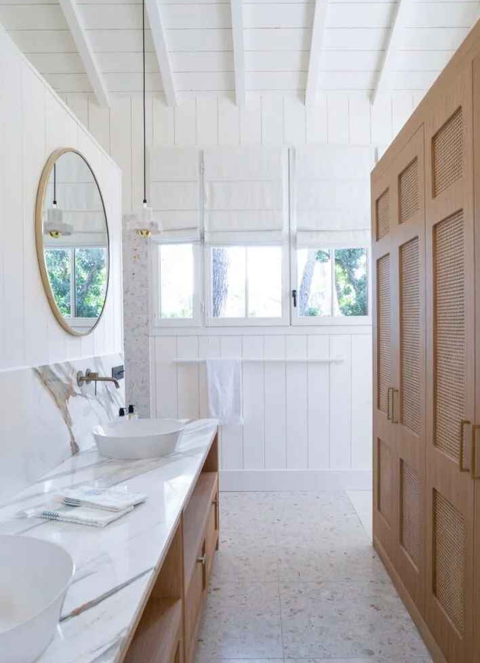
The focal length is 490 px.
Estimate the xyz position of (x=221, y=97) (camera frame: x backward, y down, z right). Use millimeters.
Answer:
(-3400, -1633, -130)

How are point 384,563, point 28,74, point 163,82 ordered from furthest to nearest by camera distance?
point 163,82, point 384,563, point 28,74

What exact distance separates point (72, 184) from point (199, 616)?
1.69 meters

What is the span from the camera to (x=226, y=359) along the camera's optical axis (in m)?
3.38

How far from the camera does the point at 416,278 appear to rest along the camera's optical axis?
6.07ft

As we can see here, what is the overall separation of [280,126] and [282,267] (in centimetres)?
99

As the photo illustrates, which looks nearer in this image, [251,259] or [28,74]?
[28,74]

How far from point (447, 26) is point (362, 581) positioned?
3.03 metres

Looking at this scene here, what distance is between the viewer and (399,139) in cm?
202

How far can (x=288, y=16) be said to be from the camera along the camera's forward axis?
2.76 meters

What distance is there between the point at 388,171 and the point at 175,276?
5.75 feet

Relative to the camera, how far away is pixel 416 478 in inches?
72.9

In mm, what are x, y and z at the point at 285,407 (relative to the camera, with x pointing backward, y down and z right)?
(-3463, 537, 323)

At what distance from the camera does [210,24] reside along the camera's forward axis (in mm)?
2813

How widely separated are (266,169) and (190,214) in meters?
0.61

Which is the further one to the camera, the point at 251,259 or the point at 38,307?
the point at 251,259

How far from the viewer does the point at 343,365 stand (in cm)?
344

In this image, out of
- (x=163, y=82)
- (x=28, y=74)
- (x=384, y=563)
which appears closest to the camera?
(x=28, y=74)

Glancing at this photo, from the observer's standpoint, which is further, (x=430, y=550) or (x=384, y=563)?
(x=384, y=563)

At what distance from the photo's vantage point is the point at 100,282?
2.24 meters

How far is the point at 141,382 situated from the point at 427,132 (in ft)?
8.06

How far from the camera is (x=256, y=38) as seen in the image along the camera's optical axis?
2.89m

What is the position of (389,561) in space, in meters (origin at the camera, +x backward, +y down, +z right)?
(-2.23, 1.04, 0.68)
